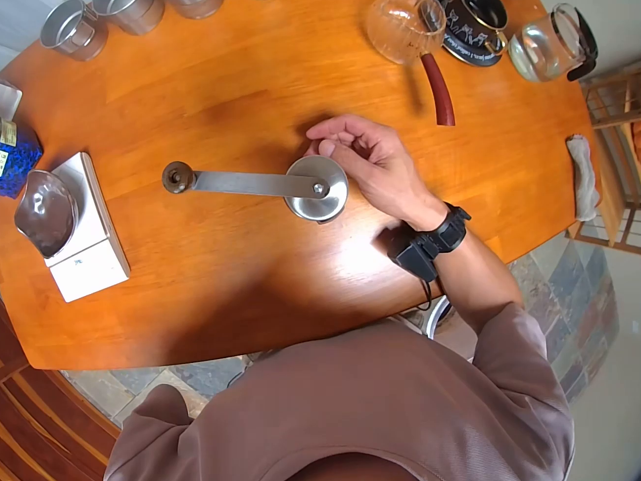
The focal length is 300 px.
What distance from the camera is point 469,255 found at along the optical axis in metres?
0.312

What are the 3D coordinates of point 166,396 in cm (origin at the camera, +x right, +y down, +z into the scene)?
(-17.7, 20.0, 30.1)

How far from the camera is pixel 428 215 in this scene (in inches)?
11.59

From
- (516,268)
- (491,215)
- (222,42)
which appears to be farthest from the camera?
(516,268)

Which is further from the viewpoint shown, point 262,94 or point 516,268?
point 516,268

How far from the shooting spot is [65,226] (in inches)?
11.05

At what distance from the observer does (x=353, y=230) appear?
1.182 feet

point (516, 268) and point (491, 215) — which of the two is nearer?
point (491, 215)

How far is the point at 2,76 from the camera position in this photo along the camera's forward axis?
24.0 centimetres

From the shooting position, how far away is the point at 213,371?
1151mm

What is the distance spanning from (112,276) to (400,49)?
451mm

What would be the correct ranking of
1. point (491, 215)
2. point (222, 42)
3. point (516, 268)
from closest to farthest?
1. point (222, 42)
2. point (491, 215)
3. point (516, 268)

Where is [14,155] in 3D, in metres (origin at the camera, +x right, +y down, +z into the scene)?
(-0.412, -0.108, 0.238)

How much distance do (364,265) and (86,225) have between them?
0.355m

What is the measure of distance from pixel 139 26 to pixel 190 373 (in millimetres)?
1271

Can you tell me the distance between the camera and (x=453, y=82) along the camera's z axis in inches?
13.54

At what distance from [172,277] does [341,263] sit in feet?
0.691

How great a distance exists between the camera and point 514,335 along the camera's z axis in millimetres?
265

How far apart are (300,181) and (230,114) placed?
0.541ft

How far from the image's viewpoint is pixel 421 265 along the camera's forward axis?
0.330 meters

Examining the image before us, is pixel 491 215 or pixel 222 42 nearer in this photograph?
pixel 222 42

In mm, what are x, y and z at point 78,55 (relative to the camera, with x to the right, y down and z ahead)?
(-317, -250, 249)

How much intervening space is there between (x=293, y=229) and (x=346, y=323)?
13.8 cm
